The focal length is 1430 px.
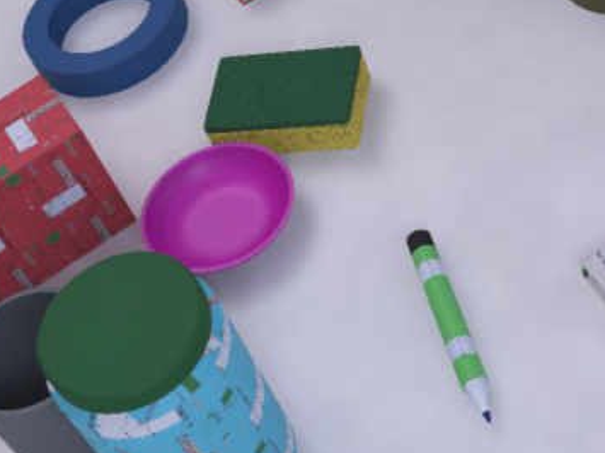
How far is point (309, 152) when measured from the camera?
886mm

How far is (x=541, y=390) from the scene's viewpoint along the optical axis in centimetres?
74.0

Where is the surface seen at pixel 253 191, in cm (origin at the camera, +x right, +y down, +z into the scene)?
(-3.0, -2.1, 87.4)

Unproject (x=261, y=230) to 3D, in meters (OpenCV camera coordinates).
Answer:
(-0.024, 0.003, 0.853)

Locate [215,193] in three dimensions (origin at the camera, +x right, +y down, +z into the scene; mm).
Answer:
(-54, -21, 882)

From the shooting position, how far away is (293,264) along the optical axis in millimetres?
836

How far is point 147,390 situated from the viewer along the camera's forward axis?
633mm

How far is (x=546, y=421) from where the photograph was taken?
72.9 centimetres

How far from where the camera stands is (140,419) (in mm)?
643

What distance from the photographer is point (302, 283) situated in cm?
82.6

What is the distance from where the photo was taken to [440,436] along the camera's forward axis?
0.741 m

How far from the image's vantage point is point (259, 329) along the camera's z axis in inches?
32.09
